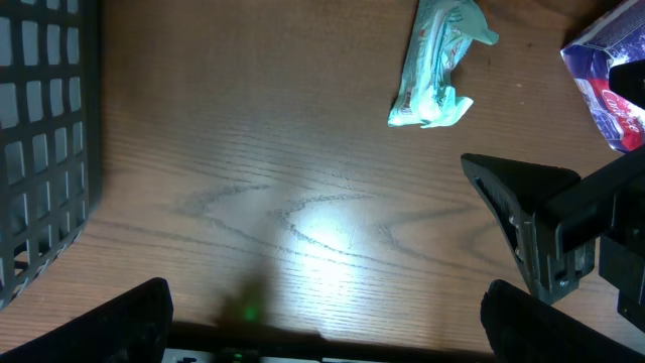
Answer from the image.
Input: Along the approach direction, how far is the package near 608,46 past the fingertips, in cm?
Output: 20.6 centimetres.
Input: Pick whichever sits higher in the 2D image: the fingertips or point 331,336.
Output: The fingertips.
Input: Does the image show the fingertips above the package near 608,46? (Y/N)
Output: N.
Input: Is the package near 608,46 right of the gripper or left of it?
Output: Right.
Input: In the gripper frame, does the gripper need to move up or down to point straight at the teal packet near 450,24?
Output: Up.
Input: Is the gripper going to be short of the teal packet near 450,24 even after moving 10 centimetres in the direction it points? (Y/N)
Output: Y.
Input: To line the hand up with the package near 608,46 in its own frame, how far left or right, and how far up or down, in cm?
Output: Right 22.3 centimetres, up 5.6 centimetres.
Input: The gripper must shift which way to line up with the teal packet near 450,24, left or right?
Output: Right.
